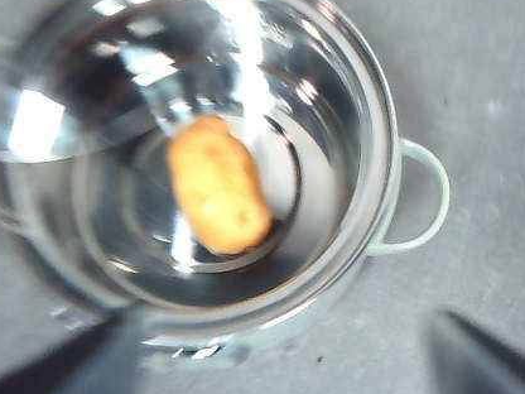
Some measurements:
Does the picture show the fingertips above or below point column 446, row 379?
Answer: above
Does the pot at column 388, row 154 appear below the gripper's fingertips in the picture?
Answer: no
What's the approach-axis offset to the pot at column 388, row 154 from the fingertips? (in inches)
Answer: 7.8 inches
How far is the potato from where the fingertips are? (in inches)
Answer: 8.8 inches
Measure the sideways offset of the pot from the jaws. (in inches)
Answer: 2.1 inches to the right
